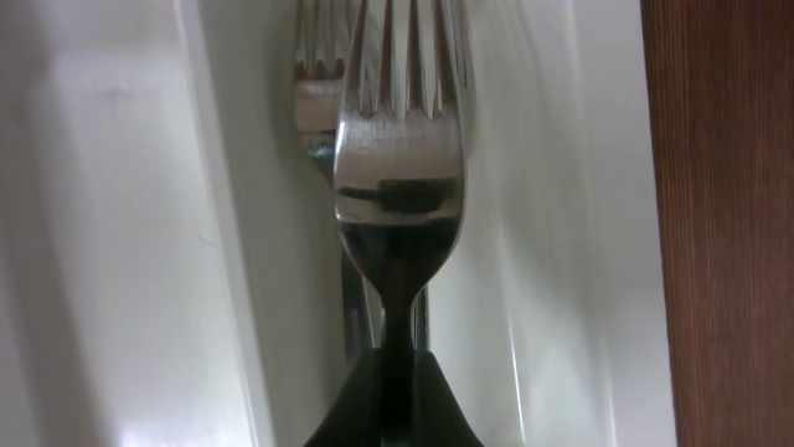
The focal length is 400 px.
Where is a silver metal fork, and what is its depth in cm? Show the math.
Pixel: (401, 159)
Edges: (338, 221), (460, 221)
Apparent size = 460 - 338 = 122 px
True size ≈ 2.7 cm
Distance from the camera = focal length · true size / apparent size = 400 · 2.7 / 122 = 8.9 cm
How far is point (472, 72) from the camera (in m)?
0.149
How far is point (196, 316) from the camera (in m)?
0.151
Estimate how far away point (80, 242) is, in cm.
14.5
